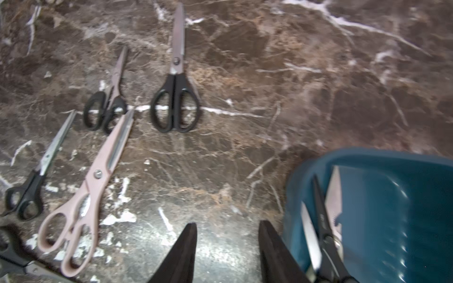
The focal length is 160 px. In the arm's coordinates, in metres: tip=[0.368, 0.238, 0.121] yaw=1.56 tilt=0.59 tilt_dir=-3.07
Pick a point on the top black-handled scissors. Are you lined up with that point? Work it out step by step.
Top black-handled scissors: pixel (177, 86)
Going straight down, the gripper lands at: (230, 195)
Offset right in the picture ≈ -0.068 m
Offset up in the picture ≈ 0.129 m
Picture right, in the arm's axes = (cos(yaw), sin(yaw)) = (cos(1.56), sin(1.56)) = (0.011, 1.000)
Picture up, in the arm's axes = (-sin(yaw), cos(yaw)) = (-1.000, 0.011)
Move = offset right * picture right + offset up * picture up = -0.068 * (0.011, 1.000) + 0.129 * (-1.000, 0.011) = (-0.130, -0.067) m
Goal = tip + move = (0.368, 0.238) + (-0.130, -0.067) = (0.238, 0.171) m
Distance to move = sqrt((-0.130)^2 + (-0.067)^2) = 0.146 m
Lined up (within 0.02 m)? 0.146 >= 0.02, so no
